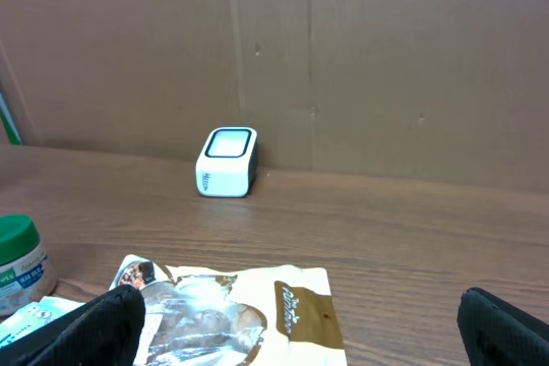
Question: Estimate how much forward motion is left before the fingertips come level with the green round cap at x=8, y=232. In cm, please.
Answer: Looks like 20cm.

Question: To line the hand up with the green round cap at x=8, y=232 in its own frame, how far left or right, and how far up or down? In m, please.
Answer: Move 0.29m left and 0.11m down.

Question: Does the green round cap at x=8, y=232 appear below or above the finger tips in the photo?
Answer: In the photo, the green round cap at x=8, y=232 is above the finger tips.

